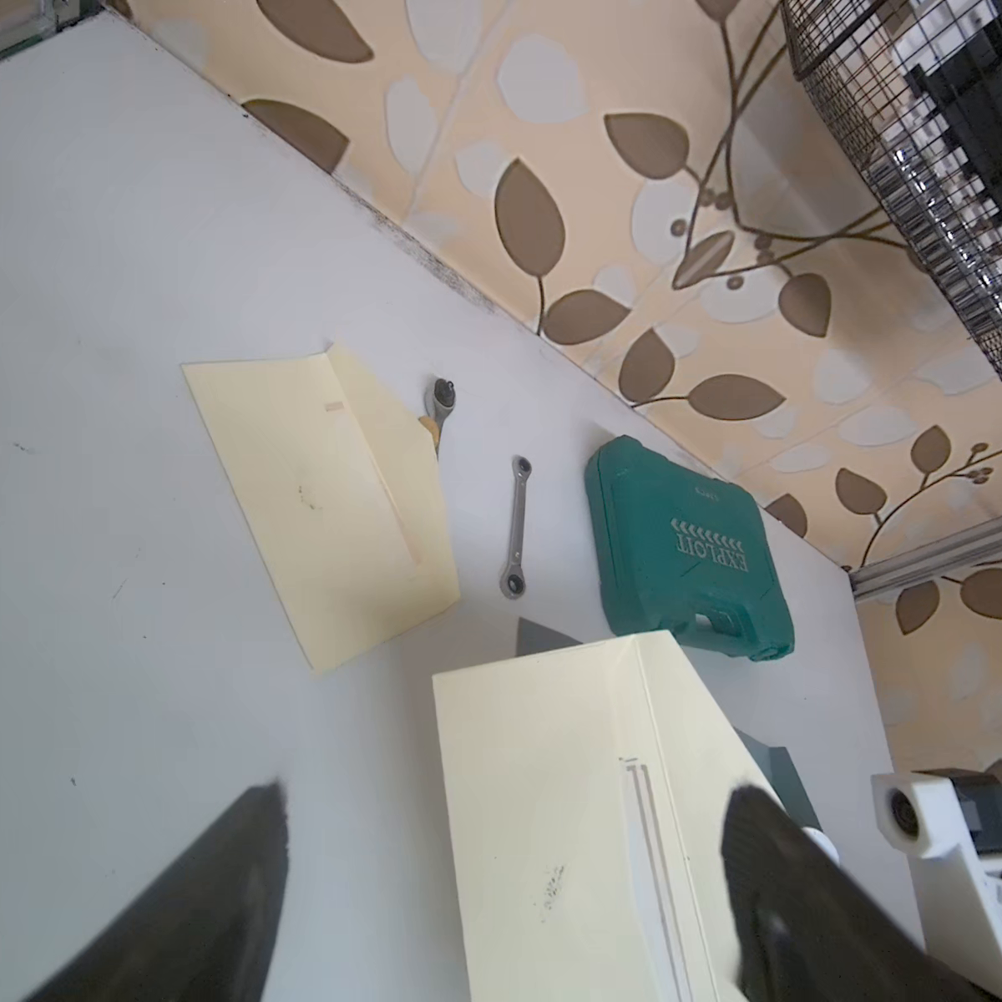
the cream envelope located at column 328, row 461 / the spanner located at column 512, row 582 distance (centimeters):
17.6
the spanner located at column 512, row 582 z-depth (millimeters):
477
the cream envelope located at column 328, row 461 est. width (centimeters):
15.8
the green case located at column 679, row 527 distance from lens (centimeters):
56.7
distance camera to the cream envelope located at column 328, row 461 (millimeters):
423
